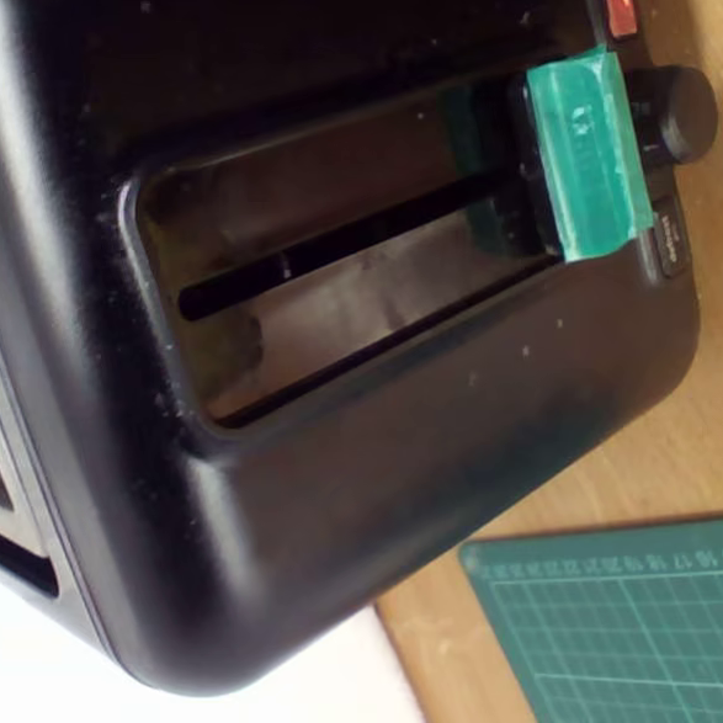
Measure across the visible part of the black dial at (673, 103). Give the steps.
Actual size ≈ 3.5 cm
Edges: (666, 66), (686, 163)
Size in the image = √((686 - 666)² + (163 - 66)²) = 99 px
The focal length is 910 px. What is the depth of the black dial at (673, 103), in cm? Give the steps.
Depth = focal length · actual size / size in the image = 910 · 3.5 / 99 = 32.2 cm
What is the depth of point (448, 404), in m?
0.28
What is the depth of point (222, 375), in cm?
23.4
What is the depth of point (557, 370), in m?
0.31
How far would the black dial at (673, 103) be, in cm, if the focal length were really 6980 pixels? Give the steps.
Depth = focal length · actual size / size in the image = 6980 · 3.5 / 99 = 246.8 cm
